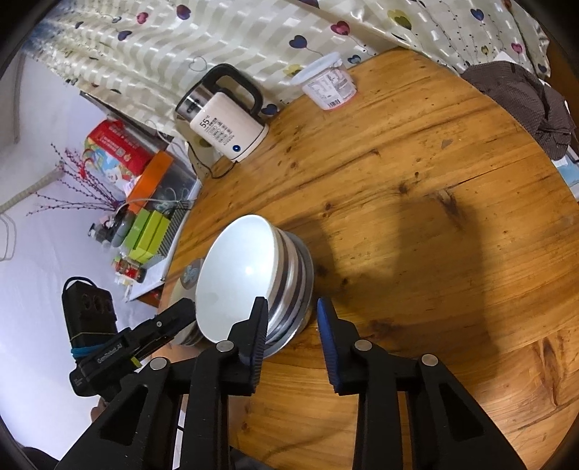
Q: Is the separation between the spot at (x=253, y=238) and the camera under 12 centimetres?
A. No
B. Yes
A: A
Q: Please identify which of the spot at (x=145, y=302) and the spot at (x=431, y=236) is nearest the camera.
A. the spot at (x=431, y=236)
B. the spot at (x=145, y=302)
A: A
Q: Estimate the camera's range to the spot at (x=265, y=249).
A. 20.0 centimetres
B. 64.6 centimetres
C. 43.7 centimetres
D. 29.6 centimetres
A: A
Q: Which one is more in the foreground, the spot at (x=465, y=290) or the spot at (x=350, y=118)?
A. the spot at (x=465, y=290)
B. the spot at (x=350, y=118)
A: A
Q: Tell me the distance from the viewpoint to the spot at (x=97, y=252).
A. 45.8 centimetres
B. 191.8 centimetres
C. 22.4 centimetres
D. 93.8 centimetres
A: D
